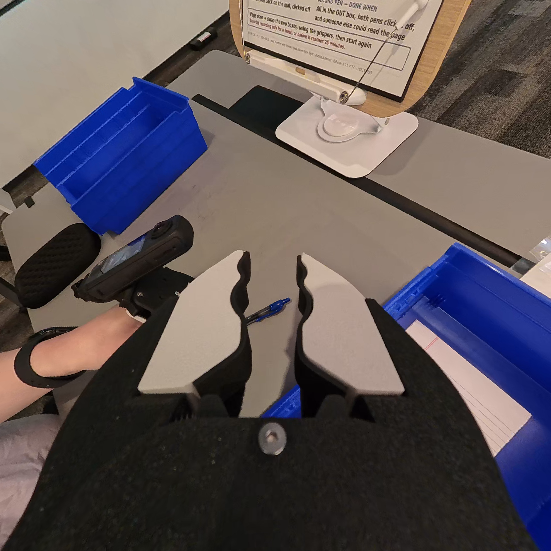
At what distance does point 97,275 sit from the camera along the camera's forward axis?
0.22 meters

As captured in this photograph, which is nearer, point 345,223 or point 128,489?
point 128,489

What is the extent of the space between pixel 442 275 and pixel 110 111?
69.6cm

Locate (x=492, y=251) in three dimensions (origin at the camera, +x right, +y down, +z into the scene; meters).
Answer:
(0.277, -0.032, 0.302)

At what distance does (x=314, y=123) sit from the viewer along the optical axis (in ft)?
1.52

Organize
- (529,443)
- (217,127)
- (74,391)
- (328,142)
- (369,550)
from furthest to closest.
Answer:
(217,127) → (328,142) → (74,391) → (529,443) → (369,550)

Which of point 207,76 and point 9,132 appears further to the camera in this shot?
point 9,132

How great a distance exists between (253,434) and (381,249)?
0.33 meters

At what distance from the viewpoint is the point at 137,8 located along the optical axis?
2005 millimetres

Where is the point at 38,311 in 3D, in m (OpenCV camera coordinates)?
(-0.458, 0.069, 0.454)

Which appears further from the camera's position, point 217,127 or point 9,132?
point 9,132

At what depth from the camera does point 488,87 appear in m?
1.30

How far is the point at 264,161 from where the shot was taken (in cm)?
46.3

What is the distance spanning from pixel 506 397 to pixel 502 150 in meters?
0.34

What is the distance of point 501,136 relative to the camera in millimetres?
1166

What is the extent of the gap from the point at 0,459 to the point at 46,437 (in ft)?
0.15

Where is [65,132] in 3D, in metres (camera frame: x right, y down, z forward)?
(-1.942, -1.322, 2.159)

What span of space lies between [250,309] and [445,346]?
24.6cm

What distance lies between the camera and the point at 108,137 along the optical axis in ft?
1.75

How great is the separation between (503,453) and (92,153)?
82.6cm

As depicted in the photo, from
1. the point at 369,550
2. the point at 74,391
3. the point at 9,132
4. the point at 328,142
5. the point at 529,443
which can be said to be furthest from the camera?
the point at 9,132

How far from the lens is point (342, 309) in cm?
8.8

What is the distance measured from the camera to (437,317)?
0.28m
